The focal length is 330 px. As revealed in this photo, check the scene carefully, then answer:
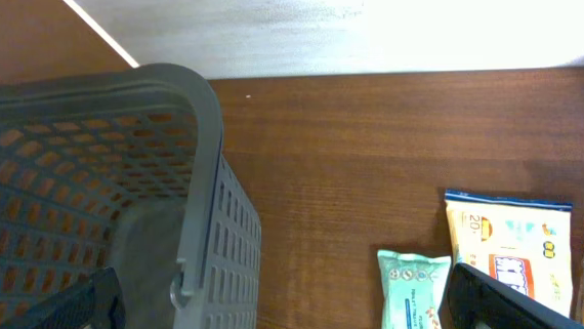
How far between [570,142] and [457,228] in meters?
0.20

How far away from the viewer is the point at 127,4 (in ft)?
1.62

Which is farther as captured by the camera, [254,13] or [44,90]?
[254,13]

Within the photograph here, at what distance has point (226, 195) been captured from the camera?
0.954 feet

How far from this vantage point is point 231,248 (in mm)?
298

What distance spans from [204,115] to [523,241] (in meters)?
0.39

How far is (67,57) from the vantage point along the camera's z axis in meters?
0.50

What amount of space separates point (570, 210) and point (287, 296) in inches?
14.32

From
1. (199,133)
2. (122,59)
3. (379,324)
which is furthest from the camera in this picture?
(122,59)

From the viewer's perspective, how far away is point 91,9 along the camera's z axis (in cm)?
51.2

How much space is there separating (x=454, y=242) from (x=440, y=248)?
1.02 inches

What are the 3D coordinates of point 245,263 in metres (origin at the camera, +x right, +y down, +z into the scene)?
(-0.051, 0.109, 0.364)

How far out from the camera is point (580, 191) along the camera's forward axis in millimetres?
425

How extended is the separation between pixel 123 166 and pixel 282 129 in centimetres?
25.0

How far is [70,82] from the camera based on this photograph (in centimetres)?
28.5

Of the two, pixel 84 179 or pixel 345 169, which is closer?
pixel 84 179

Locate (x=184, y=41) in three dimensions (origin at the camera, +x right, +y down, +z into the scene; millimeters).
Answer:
(-178, -204, 550)

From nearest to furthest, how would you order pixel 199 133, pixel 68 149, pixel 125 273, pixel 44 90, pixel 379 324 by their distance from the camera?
pixel 199 133 < pixel 44 90 < pixel 68 149 < pixel 379 324 < pixel 125 273

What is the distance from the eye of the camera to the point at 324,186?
50.0 centimetres

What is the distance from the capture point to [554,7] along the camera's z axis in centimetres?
41.2

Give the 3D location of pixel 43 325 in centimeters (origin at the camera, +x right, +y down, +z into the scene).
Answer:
(-4.9, 3.2, 6.4)

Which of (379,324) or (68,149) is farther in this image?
(379,324)

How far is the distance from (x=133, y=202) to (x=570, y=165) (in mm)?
613
